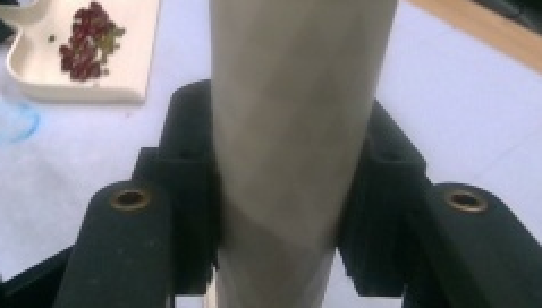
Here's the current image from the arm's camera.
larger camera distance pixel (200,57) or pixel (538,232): pixel (200,57)
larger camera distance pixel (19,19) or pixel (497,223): pixel (19,19)
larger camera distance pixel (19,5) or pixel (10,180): pixel (19,5)
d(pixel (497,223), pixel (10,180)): 29.4 centimeters
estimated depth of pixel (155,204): 7.0 centimeters
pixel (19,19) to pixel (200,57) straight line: 16.0 centimeters
